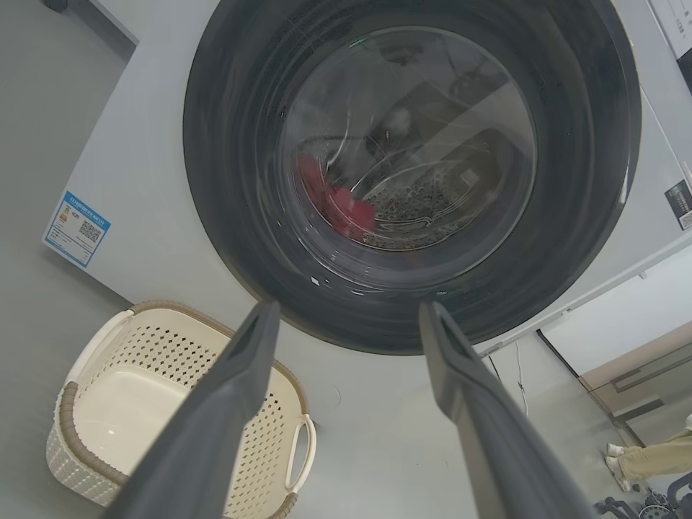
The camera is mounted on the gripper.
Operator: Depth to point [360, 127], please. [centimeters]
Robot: 43.1 cm
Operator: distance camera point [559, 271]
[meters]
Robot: 0.398 m
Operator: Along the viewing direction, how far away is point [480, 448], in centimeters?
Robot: 6.6 cm
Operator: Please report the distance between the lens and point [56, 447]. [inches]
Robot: 12.4 in
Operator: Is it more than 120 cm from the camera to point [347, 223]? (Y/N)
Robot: N
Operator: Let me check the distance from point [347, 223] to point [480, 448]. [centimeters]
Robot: 43.6 cm
